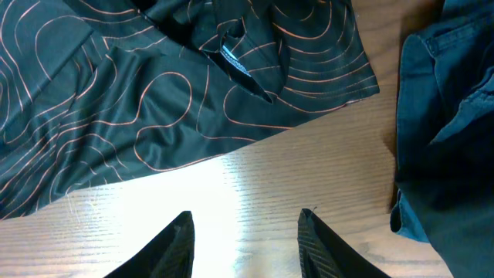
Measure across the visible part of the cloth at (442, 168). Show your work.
Actual size ≈ 20.9 cm
Endpoints: (442, 16), (442, 257)
Apparent size = 257 - 16 = 241 px
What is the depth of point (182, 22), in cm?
20.6
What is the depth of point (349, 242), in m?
0.289
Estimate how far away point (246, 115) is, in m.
0.235
